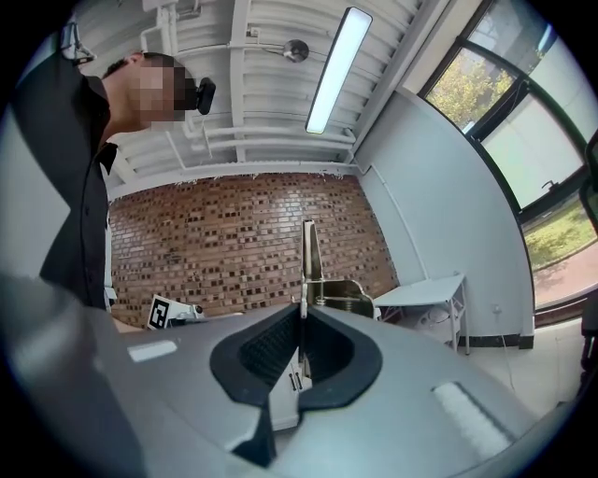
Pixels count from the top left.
> i need the depth for the point at 336,182
I need it in meters.
1.89 metres
> i need the depth for the point at 207,273
I need it in meters.
1.11 metres
> i need the depth for the point at 344,134
I need it in meters.
1.78 metres
> i need the depth for the point at 418,146
I need it in meters.
1.05 metres
> i need the depth for the point at 280,233
I need it in meters.
1.41 metres
> i need the depth for the point at 246,157
I need it in meters.
1.82 metres
